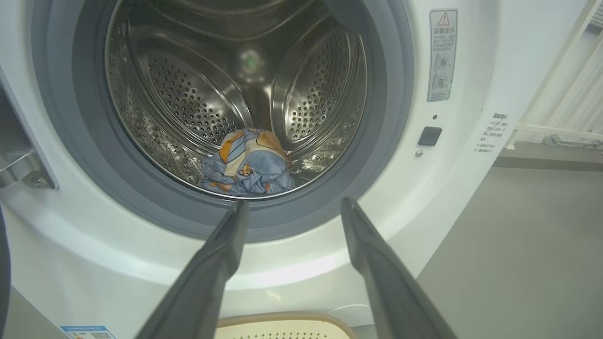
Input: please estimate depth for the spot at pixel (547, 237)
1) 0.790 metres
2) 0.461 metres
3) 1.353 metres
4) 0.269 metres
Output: 1) 0.790 metres
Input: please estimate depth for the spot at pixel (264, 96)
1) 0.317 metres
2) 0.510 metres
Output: 2) 0.510 metres
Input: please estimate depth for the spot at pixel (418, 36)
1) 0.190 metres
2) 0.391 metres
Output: 1) 0.190 metres
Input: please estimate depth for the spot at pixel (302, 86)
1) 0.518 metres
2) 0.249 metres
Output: 1) 0.518 metres
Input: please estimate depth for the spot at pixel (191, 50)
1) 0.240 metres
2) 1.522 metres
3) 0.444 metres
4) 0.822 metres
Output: 3) 0.444 metres
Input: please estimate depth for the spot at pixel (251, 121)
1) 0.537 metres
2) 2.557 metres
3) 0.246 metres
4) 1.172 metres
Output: 1) 0.537 metres
